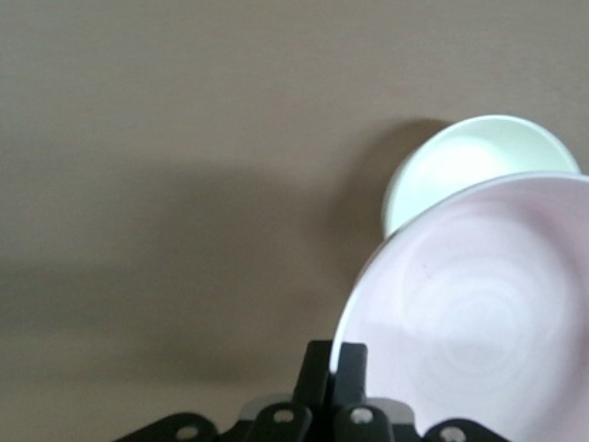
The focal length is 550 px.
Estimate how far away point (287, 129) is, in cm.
30.9
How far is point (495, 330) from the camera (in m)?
0.205
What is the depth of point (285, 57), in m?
0.303
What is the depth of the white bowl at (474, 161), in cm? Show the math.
Actual size ≈ 9.7 cm
Edges: (385, 191), (553, 136)
Apparent size = sqrt((553 - 385)^2 + (191 - 136)^2) = 177 px
Distance = focal length * actual size / apparent size = 550 * 9.7 / 177 = 30.1 cm
